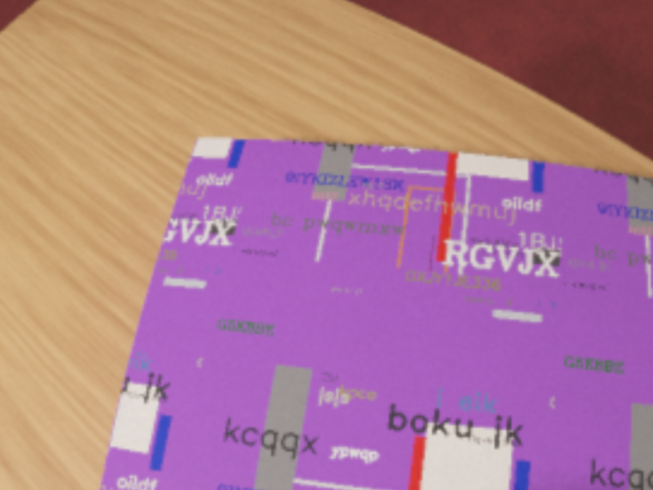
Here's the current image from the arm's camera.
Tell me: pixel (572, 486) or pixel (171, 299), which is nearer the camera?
pixel (572, 486)
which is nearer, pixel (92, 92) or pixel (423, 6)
pixel (92, 92)
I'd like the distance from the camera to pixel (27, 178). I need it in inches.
10 inches
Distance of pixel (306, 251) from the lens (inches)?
7 inches
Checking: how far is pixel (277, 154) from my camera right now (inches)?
8 inches
